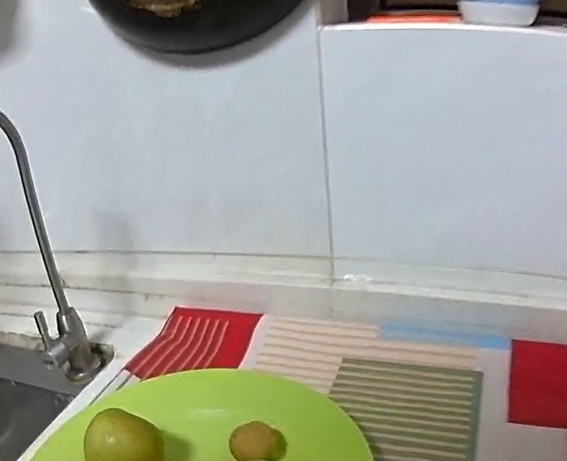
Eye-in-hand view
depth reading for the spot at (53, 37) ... 17.3 inches
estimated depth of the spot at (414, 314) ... 15.5 inches
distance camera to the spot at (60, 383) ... 17.0 inches
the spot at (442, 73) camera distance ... 13.4 inches
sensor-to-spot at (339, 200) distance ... 15.9 inches
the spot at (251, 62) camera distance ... 15.2 inches
